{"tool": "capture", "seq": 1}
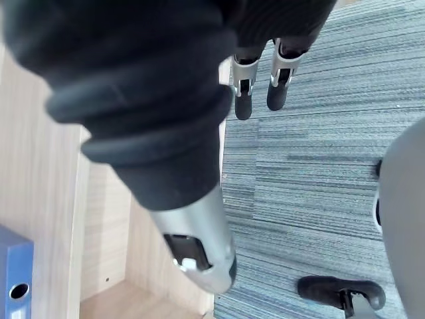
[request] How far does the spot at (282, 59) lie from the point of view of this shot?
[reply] 13.7 cm
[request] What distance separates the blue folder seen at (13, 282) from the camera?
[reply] 30.8 cm
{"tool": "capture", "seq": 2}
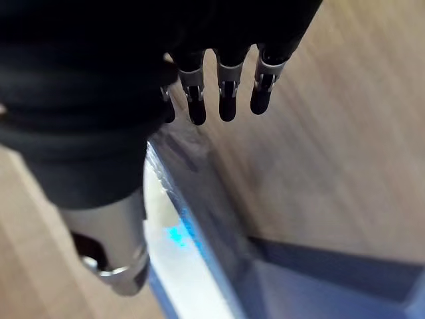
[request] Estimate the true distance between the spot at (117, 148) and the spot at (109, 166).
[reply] 0.8 cm
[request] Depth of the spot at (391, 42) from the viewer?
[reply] 8.6 cm
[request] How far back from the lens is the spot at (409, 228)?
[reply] 11.5 cm
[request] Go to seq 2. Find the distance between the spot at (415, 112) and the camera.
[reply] 9.0 cm
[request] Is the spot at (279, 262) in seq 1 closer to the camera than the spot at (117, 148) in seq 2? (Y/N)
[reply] N
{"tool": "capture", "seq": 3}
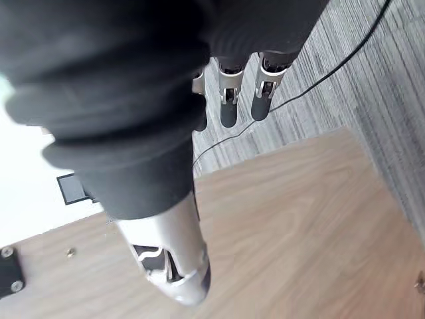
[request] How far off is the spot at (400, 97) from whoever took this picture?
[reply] 48.6 cm
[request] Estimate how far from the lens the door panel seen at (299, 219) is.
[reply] 33.3 cm
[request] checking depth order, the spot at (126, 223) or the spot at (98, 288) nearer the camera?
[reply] the spot at (126, 223)
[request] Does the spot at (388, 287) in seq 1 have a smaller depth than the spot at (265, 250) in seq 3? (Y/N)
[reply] N
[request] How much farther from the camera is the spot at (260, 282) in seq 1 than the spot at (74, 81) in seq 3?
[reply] 56.0 cm
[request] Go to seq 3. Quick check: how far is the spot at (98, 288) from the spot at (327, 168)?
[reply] 43.6 cm
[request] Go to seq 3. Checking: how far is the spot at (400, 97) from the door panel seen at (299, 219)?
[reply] 44.2 cm
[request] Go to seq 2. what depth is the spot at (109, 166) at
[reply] 6.1 cm
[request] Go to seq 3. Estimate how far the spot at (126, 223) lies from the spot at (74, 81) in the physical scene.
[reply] 4.1 cm
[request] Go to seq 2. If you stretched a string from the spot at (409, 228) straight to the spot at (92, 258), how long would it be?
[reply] 17.4 cm
